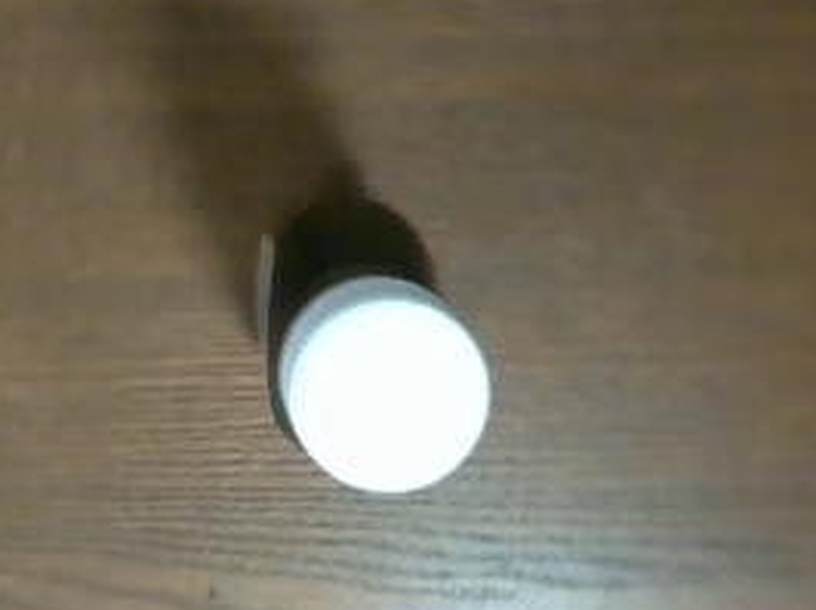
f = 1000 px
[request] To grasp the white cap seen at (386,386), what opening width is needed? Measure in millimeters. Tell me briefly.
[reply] The breadth of the white cap seen at (386,386) is about 34 mm.
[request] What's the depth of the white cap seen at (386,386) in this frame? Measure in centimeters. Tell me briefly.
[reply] The estimated depth of the white cap seen at (386,386) from the camera is 14.7 cm.
